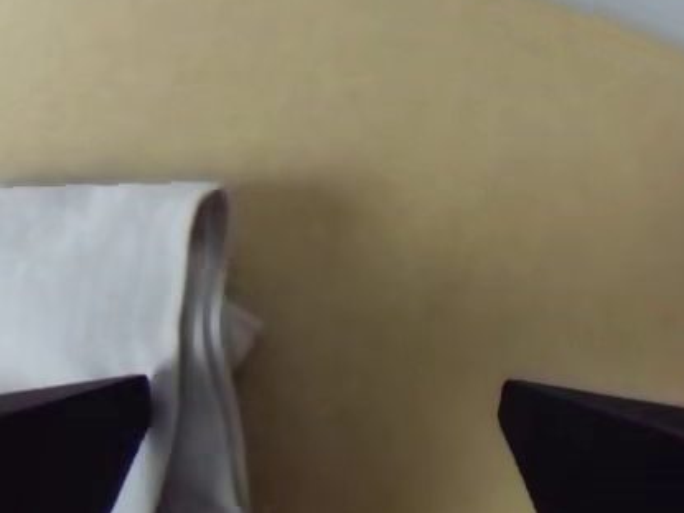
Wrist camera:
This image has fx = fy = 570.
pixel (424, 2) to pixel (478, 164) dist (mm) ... 86
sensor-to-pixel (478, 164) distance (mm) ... 202
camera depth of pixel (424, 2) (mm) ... 233
